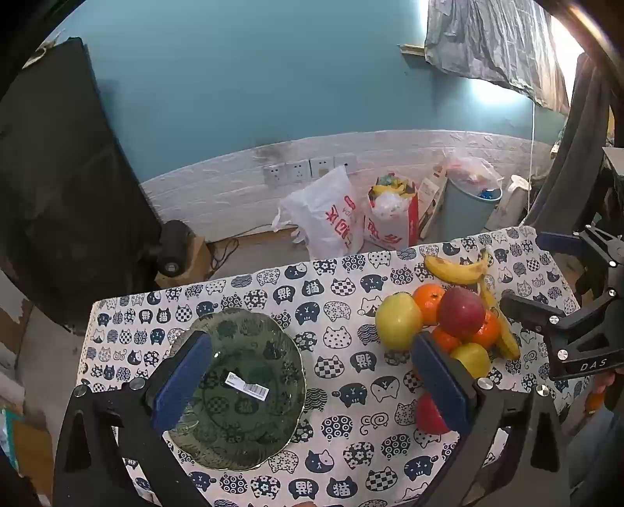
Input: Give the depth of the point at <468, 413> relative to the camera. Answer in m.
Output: 0.054
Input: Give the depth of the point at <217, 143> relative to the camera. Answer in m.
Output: 0.697
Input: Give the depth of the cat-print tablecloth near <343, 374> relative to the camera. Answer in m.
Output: 0.299
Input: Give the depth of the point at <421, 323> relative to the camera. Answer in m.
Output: 0.302
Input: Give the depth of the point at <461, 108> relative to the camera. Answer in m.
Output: 0.627
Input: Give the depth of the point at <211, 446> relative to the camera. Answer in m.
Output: 0.250
